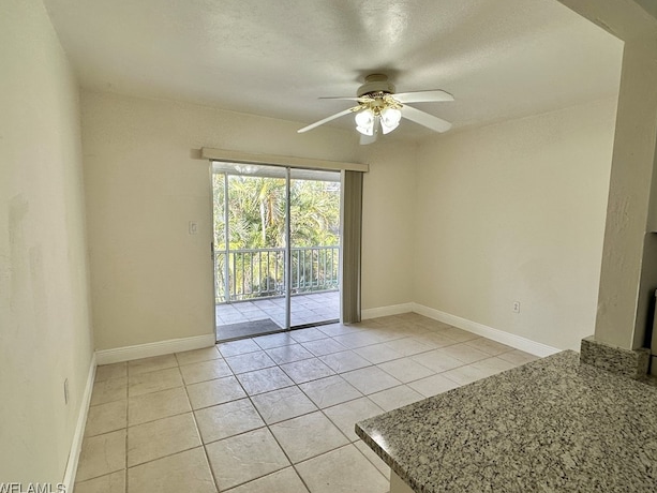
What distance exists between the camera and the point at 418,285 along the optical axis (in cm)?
465

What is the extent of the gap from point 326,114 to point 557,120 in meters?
2.14

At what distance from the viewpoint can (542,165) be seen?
10.4 ft

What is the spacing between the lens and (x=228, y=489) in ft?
5.42

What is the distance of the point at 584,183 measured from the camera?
291 centimetres

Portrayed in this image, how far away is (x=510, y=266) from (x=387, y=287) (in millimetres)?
1554

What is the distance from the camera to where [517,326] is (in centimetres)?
349

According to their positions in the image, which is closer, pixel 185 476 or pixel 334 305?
pixel 185 476

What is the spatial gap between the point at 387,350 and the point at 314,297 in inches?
98.4

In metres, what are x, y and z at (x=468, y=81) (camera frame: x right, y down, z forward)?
(1.04, -1.22, 2.49)

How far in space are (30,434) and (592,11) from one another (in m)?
2.28

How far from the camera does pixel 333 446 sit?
1971 mm

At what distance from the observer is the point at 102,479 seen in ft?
5.54

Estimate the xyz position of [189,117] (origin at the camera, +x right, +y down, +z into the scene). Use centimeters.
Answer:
(-130, -121, 310)

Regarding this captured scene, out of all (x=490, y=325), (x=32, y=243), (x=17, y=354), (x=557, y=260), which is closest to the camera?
(x=17, y=354)

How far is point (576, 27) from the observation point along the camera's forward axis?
1.74 meters

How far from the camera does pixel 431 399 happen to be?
1.00m

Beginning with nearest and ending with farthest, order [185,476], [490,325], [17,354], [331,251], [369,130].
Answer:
[17,354], [185,476], [369,130], [490,325], [331,251]

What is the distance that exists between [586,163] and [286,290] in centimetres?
316

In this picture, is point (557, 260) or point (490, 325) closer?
point (557, 260)

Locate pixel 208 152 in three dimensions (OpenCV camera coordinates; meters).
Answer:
(-1.15, -0.89, 3.17)

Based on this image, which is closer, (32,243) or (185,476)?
(32,243)

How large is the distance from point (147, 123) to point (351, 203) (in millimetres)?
2263
